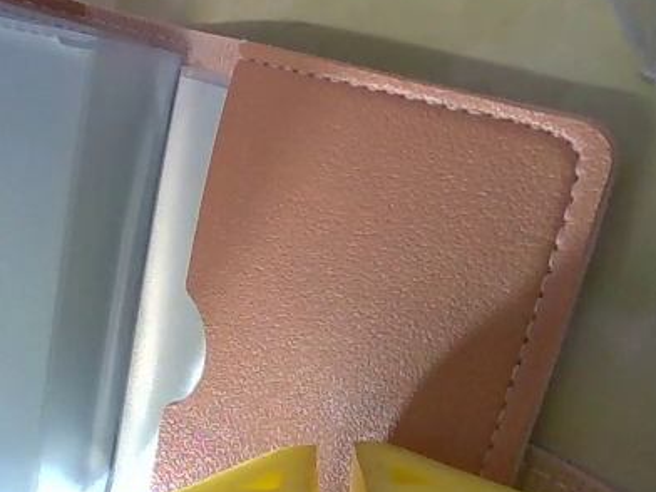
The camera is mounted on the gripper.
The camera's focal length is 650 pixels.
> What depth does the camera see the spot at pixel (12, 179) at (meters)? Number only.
0.105
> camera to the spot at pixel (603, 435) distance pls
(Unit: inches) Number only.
3.2
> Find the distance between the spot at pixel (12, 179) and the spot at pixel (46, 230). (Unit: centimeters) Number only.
1.0
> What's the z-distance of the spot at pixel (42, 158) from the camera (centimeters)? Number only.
10.4
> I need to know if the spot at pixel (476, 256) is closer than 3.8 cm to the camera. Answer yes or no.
No
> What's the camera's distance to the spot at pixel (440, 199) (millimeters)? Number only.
85
